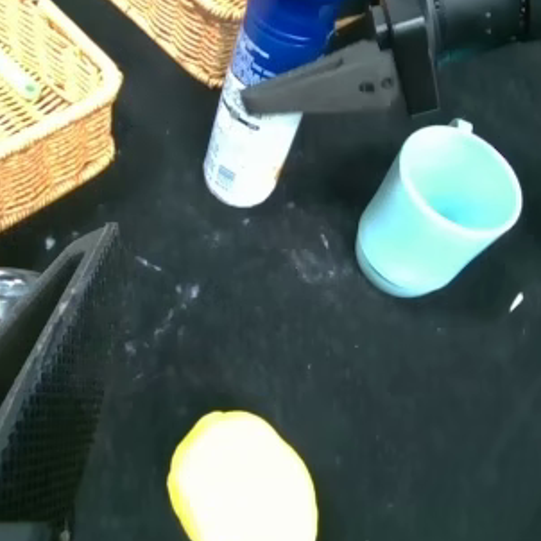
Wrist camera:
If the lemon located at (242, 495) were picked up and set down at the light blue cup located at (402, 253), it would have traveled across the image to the right.
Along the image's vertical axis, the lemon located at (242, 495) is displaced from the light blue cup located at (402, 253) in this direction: down.
